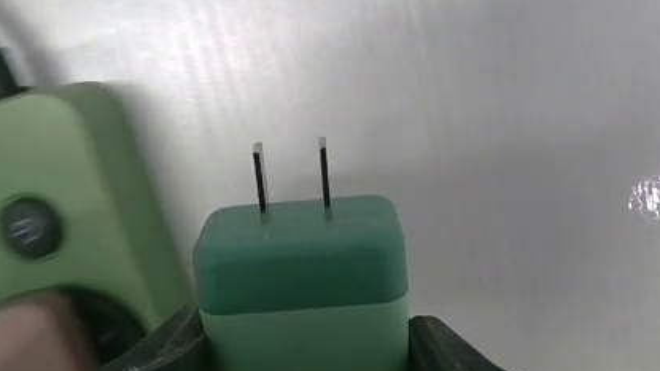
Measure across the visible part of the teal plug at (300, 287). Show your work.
Actual span ≈ 4.0 cm
Opposite edges: (198, 295), (406, 280)
Apparent span = √((406 - 198)² + (295 - 280)²) = 209 px
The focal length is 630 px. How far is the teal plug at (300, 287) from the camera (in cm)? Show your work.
Depth = focal length × actual span / apparent span = 630 × 4.0 / 209 = 12.1 cm
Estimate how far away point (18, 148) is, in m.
0.149
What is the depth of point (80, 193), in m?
0.152
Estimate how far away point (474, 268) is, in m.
0.183
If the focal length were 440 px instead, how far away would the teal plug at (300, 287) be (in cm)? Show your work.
Depth = focal length × actual span / apparent span = 440 × 4.0 / 209 = 8.4 cm
